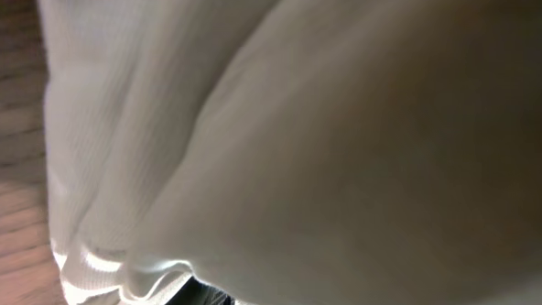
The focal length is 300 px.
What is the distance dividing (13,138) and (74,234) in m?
0.037

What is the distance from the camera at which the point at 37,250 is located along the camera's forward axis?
0.085 m

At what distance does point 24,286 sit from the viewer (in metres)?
0.096

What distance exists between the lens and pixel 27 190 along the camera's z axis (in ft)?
0.225

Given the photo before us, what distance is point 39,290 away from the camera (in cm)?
10.0

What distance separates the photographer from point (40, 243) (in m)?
0.083

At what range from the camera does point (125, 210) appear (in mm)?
81

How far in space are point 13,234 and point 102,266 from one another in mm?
24

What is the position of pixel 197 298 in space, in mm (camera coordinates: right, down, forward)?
(-15, 30, 60)

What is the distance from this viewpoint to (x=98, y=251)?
87 millimetres

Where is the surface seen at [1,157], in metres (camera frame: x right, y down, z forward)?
(-0.055, 0.001, 0.060)

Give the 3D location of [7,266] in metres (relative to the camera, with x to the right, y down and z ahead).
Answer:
(-0.077, 0.033, 0.086)

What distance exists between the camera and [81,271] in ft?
0.297

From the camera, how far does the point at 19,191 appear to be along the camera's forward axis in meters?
0.068
